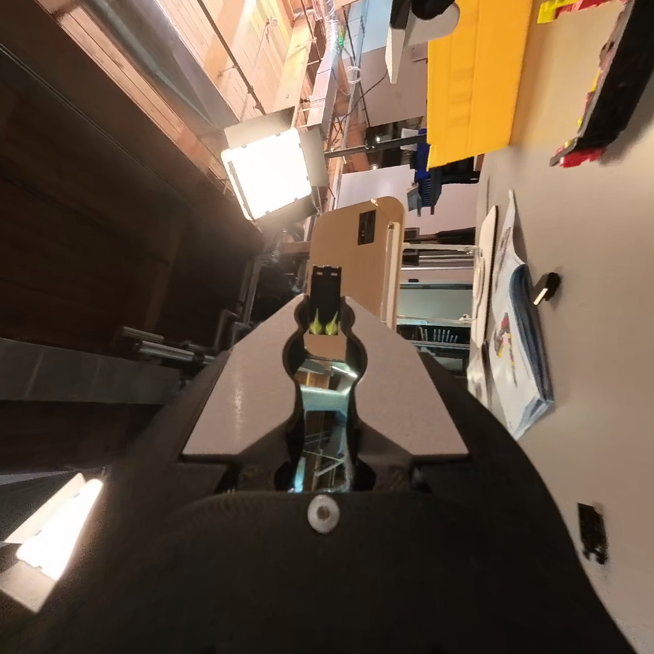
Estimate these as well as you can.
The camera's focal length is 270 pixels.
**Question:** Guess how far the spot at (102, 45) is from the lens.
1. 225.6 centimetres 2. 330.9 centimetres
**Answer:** 1

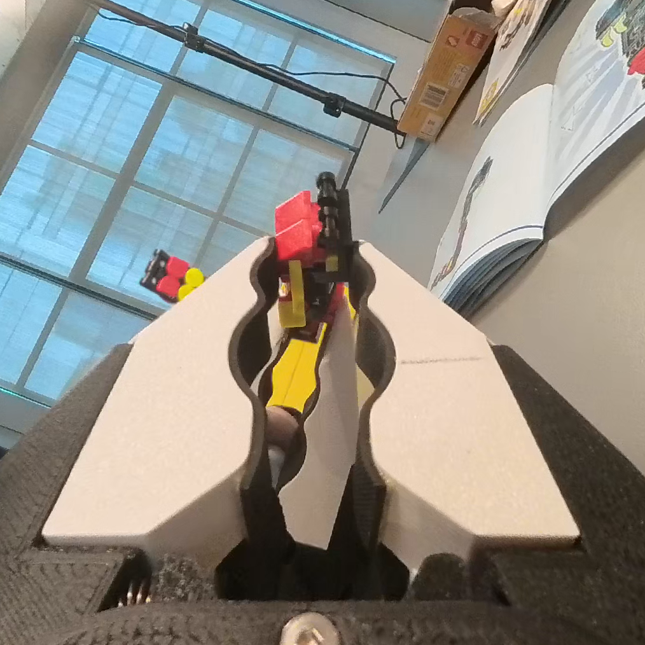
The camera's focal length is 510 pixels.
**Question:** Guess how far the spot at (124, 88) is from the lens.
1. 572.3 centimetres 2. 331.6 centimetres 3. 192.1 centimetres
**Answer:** 2

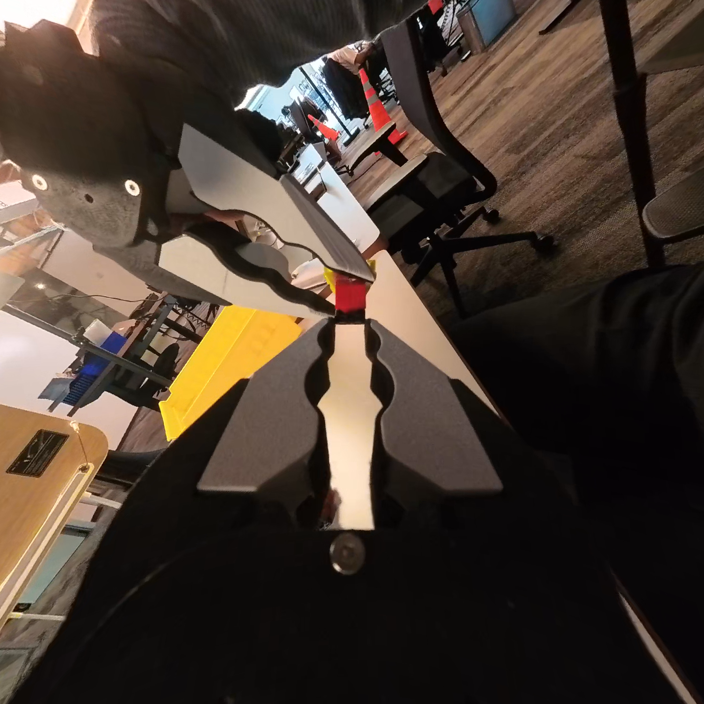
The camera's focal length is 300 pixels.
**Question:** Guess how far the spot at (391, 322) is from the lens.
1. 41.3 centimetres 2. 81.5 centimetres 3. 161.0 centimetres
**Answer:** 1

